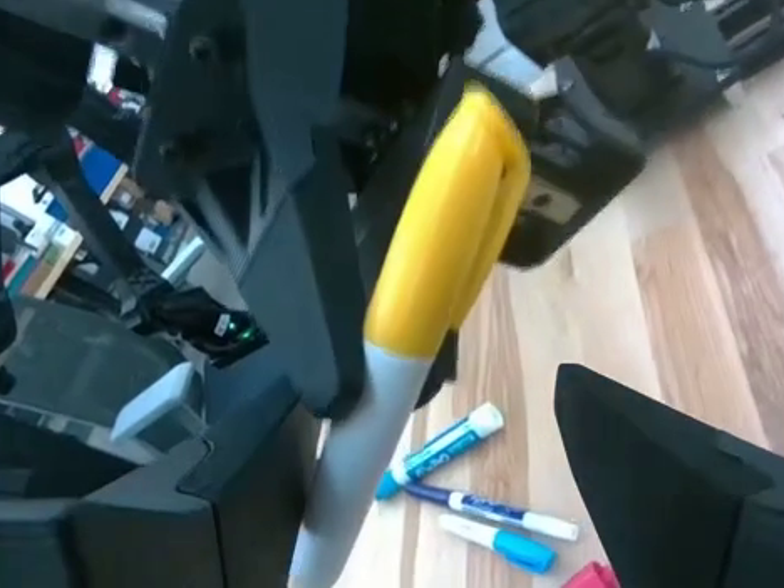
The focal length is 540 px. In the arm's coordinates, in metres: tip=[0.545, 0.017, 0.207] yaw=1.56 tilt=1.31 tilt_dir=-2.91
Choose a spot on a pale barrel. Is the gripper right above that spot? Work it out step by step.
Pale barrel: at (364, 424)
Spot straight below the gripper: (438, 381)
Gap right in the image: about -0.002 m
Gap up in the image: about -0.020 m
Image right, in the arm's axes = (cos(yaw), sin(yaw)) = (cos(1.56), sin(1.56)) = (0.011, 1.000)
Image up, in the arm's axes = (-sin(yaw), cos(yaw)) = (-1.000, 0.011)
Move = gap right * image right + gap up * image up = -0.002 * (0.011, 1.000) + (-0.020) * (-1.000, 0.011) = (0.020, -0.002) m
Target = tip + move = (0.545, 0.017) + (0.020, -0.002) = (0.565, 0.015) m
Distance to move = sqrt(0.020^2 + (-0.002)^2) = 0.02010 m
Lined up (within 0.02 m)? 0.02010 >= 0.02, so no
